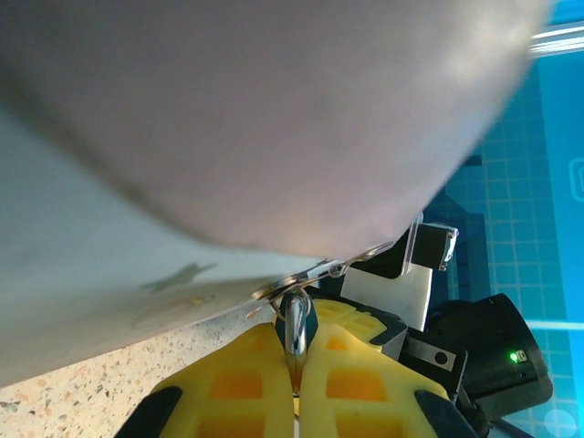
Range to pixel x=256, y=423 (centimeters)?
It's roughly 5.6 centimeters from the lens.
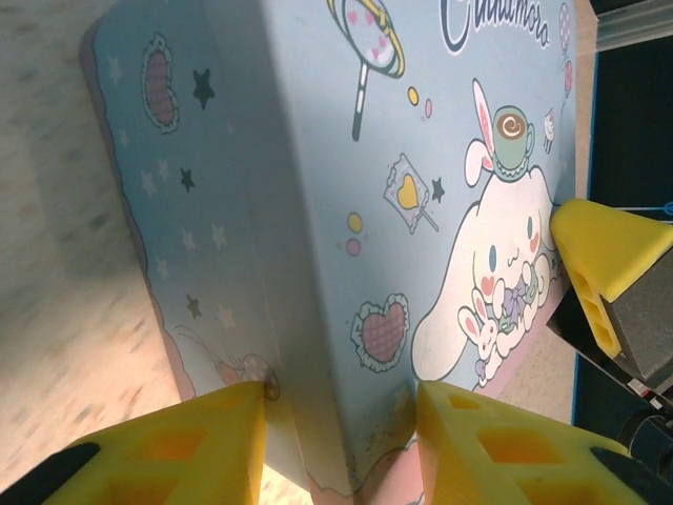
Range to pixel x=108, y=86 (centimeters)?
It's roughly 9.5 centimeters from the lens.
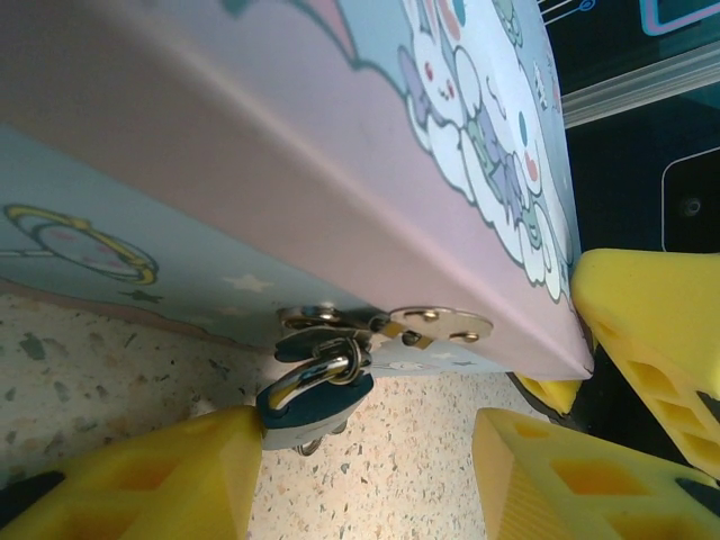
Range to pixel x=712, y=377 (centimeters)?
It's roughly 9.1 centimeters from the lens.
